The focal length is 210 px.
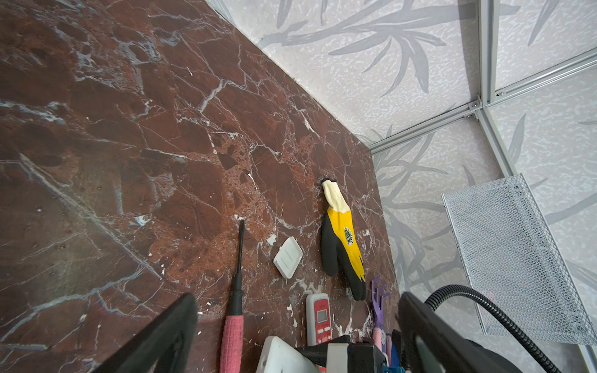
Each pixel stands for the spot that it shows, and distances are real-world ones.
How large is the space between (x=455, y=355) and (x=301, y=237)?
328 millimetres

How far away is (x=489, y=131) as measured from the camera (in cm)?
65.1

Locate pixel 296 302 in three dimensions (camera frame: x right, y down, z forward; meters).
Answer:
(-0.002, 0.174, 0.334)

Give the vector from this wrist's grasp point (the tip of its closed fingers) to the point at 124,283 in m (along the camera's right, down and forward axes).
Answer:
(-0.152, 0.030, 0.091)

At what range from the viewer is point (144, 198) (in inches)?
8.42

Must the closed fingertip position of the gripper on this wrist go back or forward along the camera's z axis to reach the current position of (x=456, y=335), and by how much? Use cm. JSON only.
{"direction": "back", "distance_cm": 2.6}

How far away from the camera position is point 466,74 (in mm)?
602

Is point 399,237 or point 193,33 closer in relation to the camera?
point 193,33

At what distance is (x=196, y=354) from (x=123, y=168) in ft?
0.624

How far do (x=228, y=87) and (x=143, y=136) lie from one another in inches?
6.43

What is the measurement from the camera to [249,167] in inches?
13.16

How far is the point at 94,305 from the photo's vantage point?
0.552ft

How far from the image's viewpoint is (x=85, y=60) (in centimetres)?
20.8

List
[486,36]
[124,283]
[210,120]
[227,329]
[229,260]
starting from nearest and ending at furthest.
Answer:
1. [124,283]
2. [227,329]
3. [229,260]
4. [210,120]
5. [486,36]

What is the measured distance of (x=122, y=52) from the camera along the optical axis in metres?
0.236

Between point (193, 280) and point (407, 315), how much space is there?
21.8 centimetres

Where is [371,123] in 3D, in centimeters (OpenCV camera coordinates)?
(27.2, -21.3, 77.0)

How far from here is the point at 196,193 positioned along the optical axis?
25.7 centimetres

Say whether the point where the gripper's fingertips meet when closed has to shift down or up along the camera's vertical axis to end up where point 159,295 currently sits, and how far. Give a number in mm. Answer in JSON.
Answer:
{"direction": "down", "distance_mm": 48}

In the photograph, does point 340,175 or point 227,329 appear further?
point 340,175

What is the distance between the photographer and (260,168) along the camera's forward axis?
353 mm

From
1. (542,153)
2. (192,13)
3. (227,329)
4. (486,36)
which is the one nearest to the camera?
(227,329)

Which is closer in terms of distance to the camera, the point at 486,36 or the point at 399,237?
the point at 486,36

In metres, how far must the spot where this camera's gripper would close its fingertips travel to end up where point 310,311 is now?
0.277

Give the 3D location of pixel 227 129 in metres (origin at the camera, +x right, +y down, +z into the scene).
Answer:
(-0.107, -0.081, 0.321)

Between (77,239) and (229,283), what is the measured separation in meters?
0.147

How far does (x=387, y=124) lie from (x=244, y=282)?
732 mm
